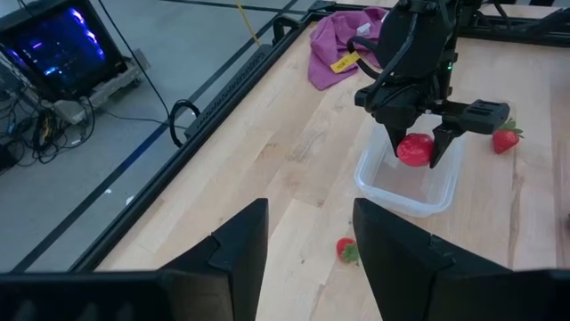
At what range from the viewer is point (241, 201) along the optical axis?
1.457ft

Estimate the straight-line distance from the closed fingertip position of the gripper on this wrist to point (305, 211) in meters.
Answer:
0.314

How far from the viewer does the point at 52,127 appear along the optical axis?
205.9cm

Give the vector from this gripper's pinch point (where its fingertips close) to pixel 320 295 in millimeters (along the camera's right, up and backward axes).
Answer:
(29, -140, -235)

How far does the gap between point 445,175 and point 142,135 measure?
1.915 meters

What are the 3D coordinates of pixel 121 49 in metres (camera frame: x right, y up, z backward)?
(-1.422, 0.973, -2.451)

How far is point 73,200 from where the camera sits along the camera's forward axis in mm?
1661

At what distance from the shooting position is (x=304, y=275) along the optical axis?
14.23 inches

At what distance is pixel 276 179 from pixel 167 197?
0.587 feet

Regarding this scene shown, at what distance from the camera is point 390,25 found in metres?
0.260

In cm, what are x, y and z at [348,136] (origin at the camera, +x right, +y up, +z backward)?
(10.6, 4.5, -49.9)

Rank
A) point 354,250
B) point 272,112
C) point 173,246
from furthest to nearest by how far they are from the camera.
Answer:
1. point 272,112
2. point 173,246
3. point 354,250

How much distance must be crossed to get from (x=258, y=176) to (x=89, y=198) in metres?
1.622

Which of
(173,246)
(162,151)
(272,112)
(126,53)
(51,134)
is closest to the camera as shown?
(173,246)

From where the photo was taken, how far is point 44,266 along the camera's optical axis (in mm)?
1429

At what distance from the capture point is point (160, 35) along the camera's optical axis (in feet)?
8.972

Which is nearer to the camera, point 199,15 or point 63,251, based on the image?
point 63,251

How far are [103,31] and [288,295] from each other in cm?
234.6

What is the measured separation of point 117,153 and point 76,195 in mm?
332

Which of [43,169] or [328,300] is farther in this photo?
[43,169]

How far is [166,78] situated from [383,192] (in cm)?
229.9

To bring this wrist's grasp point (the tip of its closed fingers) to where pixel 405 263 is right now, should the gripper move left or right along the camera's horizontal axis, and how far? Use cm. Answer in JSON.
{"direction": "right", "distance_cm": 1.8}

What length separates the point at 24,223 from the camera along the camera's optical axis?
161.2cm

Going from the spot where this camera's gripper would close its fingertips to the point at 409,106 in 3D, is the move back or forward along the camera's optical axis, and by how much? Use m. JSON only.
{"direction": "forward", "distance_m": 0.190}

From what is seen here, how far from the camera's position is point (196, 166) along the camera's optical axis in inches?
19.68

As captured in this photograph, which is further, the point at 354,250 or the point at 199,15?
the point at 199,15

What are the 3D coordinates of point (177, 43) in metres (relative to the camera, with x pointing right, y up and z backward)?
(-0.991, 1.082, -2.592)
